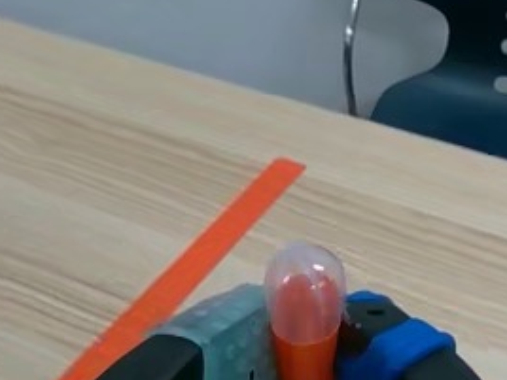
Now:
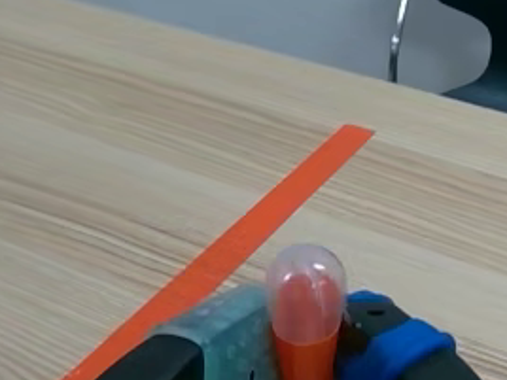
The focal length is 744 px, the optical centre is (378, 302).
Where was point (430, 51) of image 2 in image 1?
[387, 37]
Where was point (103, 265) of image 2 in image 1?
[30, 325]
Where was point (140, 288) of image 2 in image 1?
[67, 349]
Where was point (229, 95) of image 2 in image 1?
[163, 129]
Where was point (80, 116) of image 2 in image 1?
[11, 157]
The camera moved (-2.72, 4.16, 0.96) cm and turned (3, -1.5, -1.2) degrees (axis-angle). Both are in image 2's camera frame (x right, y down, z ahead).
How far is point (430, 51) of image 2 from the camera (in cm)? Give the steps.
Match in image 1: (387, 37)
Lens distortion: small
Without the rotation = (387, 37) rotated by (-3, 1.5, 1.2) degrees = (411, 80)
Parallax in y = 80 − 51 = 29 px
Pixels from centre = 80 − 302 = -222 px
Depth = (focal length × move down − pixels from centre × move ahead) ÷ parallax = (744 × 4.16 − (-222) × 0.96) ÷ 29 = (3095.04 − (-213.12)) ÷ 29 = 3308.16 ÷ 29 = 114.1 cm
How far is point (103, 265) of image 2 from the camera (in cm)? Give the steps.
Match in image 1: (30, 325)
Lens distortion: small
Without the rotation = (30, 325) rotated by (-3, 1.5, 1.2) degrees = (52, 357)
Parallax in y = 357 − 265 = 92 px
Pixels from centre = 357 − 302 = 55 px
Depth = (focal length × move down − pixels from centre × move ahead) ÷ parallax = (744 × 4.16 − 55 × 0.96) ÷ 92 = (3095.04 − 52.8) ÷ 92 = 3042.24 ÷ 92 = 33.1 cm
